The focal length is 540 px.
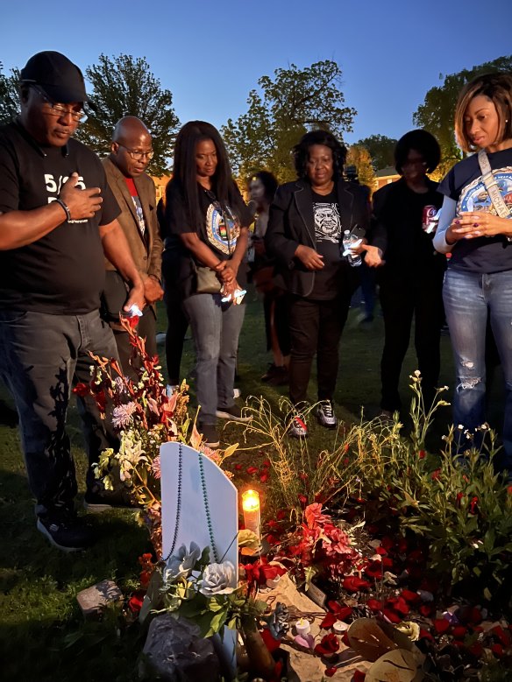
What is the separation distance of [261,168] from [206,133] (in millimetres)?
17606

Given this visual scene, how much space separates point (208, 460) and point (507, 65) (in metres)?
46.1

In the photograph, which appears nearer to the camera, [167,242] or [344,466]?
[344,466]

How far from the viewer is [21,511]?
3312 millimetres

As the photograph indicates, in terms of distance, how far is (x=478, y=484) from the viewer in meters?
2.17

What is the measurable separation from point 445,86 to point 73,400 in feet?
109

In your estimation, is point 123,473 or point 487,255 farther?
point 487,255

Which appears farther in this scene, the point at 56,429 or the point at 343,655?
the point at 56,429

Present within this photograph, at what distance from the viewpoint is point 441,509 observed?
83.5 inches

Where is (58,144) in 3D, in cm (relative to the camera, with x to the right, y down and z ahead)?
(-87, -87, 240)

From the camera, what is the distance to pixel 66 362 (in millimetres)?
2631

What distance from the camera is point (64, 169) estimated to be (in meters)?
2.46

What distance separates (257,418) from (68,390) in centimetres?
219

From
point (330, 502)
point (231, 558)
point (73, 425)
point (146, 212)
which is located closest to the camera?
point (231, 558)

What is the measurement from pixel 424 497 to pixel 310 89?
23.3 meters

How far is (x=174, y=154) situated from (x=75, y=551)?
2592mm

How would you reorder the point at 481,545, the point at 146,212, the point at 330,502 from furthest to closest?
the point at 146,212 → the point at 330,502 → the point at 481,545

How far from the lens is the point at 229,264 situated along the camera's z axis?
12.5 ft

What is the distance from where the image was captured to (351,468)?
2.80 m

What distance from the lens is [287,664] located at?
1.68 m

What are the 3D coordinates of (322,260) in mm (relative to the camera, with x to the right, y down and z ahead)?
(484, -590, 3969)

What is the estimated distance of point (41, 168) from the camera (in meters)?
2.36

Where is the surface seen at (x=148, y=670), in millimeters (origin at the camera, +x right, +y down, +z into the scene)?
(-324, 993, 1634)
